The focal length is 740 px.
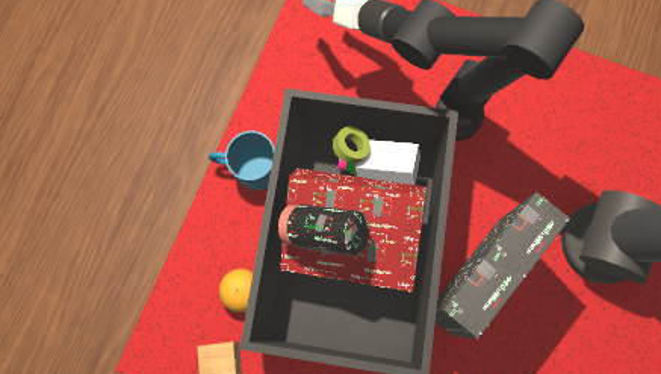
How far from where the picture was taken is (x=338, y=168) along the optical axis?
1303 millimetres

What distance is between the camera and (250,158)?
1.31 meters

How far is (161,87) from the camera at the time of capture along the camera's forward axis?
208.1 cm

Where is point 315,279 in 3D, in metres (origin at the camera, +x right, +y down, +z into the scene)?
(-0.026, 0.155, 1.271)

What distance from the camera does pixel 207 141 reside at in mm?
2047

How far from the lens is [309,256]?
115.0 cm

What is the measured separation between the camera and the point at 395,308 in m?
1.26

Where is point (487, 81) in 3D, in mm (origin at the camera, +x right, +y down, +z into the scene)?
(216, -145, 1009)

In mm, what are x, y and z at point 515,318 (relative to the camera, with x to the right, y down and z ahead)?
(304, 215, 1249)

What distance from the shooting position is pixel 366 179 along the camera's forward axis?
115.7cm

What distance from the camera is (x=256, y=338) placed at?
1111 millimetres

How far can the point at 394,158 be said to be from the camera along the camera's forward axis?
1169 mm
